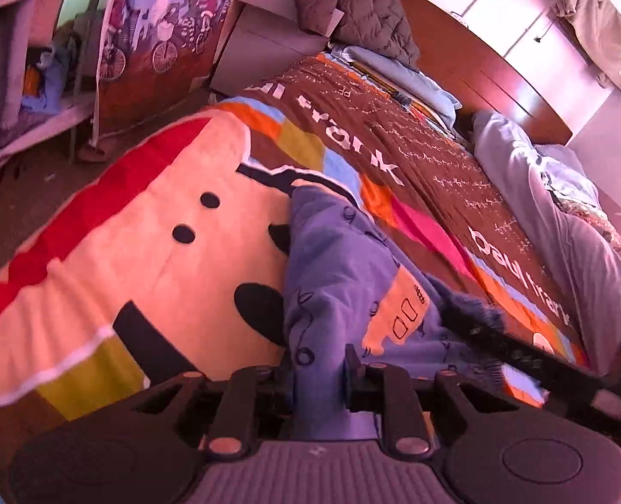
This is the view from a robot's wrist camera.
The spot at (345, 59) is how far from the camera? Reply in plain English. About 1139mm.
depth of the spot at (423, 230)
Reply in plain English. Approximately 412mm.
By what amount is the spot at (340, 13) deeper than the spot at (372, 378)? Reply in plain English. About 863mm.
Which is more close to camera, the spot at (345, 25) or the spot at (303, 376)? Reply in plain English. It looks like the spot at (303, 376) is nearer.
What depth does the camera see the spot at (363, 236) at? Reply in plain English. It's 186mm away.
